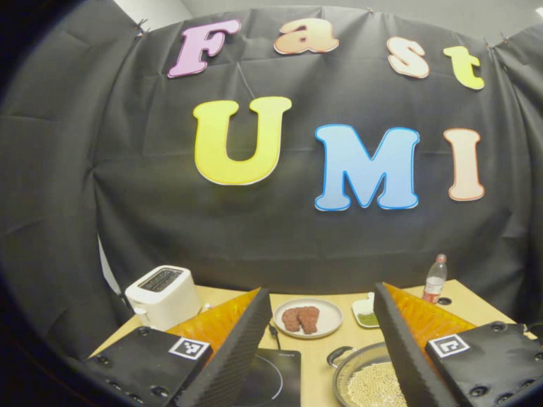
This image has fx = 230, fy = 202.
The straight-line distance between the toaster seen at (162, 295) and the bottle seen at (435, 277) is 804 mm.
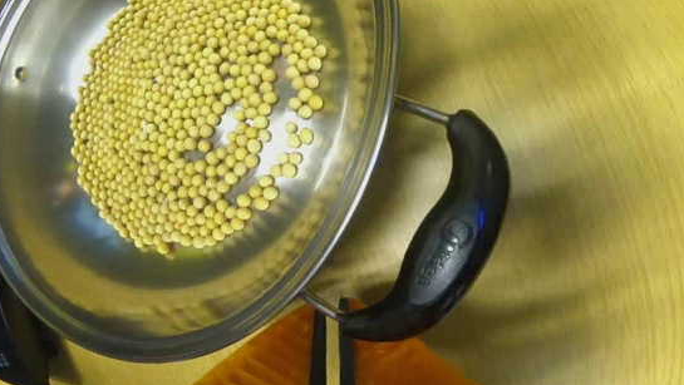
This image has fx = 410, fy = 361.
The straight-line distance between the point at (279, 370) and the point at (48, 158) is 222 mm.
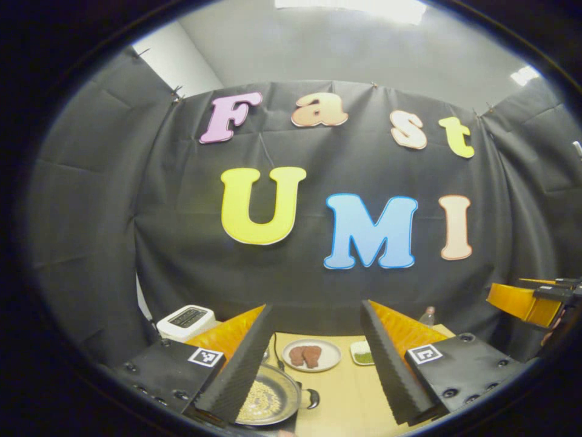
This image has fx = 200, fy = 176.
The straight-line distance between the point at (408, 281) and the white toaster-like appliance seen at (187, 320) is 903 mm.
